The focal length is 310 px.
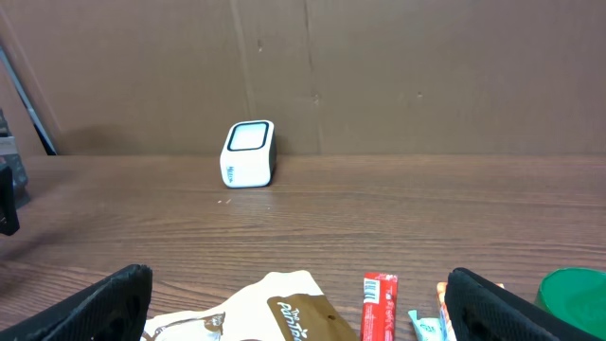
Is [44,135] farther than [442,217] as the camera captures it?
Yes

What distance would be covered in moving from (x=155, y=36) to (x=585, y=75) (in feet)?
2.558

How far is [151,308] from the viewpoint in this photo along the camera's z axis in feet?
1.080

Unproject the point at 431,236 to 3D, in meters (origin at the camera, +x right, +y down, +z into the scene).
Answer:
(0.162, 0.083, 0.379)

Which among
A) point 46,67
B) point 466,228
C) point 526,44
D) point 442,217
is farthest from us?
point 46,67

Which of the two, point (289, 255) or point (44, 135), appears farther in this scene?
point (44, 135)

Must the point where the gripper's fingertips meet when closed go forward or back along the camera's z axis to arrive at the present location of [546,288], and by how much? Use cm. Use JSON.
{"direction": "forward", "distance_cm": 11.3}

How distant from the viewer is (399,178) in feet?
1.704

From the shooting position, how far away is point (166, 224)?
1.566ft

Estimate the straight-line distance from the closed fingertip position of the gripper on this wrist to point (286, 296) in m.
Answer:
0.217

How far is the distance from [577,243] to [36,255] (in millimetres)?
701

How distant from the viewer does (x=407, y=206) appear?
1.457ft

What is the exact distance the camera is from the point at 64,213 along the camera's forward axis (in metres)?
0.552

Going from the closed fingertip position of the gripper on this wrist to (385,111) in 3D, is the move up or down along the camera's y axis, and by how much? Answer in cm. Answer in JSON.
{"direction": "up", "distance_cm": 14.4}

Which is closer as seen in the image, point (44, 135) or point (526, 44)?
point (526, 44)

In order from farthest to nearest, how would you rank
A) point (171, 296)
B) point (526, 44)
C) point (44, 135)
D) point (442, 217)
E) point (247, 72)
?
point (44, 135) → point (247, 72) → point (526, 44) → point (442, 217) → point (171, 296)

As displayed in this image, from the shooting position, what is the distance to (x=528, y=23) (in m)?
0.461

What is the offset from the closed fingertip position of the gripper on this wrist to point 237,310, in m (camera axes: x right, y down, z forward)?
(-0.060, 0.099, 0.196)

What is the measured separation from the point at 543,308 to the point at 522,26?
44.6 cm

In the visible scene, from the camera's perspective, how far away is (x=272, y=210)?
477 millimetres

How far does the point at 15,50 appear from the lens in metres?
0.781

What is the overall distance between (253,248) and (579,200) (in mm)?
439

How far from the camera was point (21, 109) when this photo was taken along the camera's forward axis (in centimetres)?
86.9

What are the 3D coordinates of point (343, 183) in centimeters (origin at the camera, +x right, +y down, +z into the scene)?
(7.4, 2.4, 52.9)

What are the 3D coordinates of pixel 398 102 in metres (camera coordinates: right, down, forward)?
(0.181, -0.123, 0.566)

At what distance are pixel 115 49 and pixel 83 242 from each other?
0.456 meters

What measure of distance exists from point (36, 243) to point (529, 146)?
831 mm
